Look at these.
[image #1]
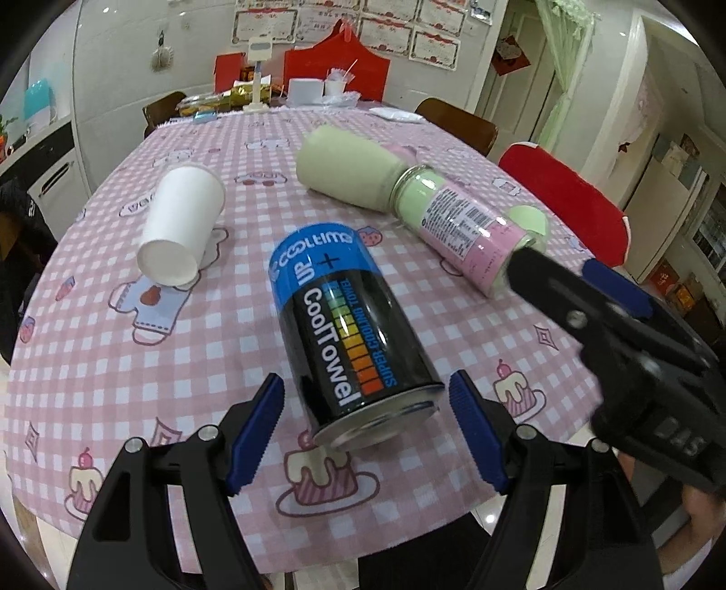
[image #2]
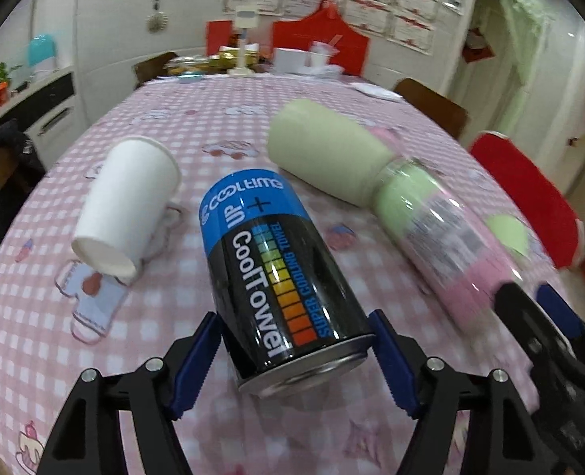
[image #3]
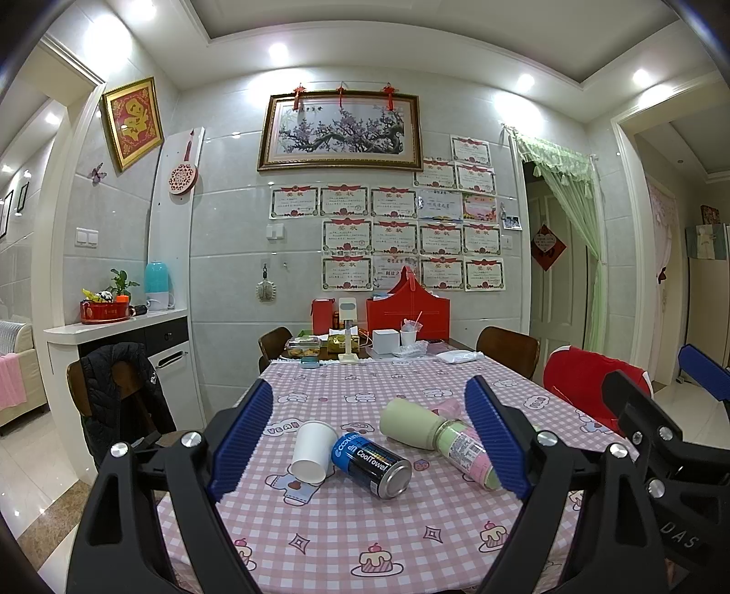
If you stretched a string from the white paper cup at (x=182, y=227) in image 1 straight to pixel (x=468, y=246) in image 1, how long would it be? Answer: 21.8cm
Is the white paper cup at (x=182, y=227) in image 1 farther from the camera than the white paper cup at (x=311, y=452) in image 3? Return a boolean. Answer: false
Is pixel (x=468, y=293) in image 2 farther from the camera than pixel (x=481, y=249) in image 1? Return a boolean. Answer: false
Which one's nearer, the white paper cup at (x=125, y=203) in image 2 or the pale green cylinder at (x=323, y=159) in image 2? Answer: the white paper cup
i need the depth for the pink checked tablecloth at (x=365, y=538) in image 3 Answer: 25.0cm
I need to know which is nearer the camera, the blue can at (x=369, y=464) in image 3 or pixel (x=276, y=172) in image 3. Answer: the blue can at (x=369, y=464) in image 3
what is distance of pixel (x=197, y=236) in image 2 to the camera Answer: 18.4cm
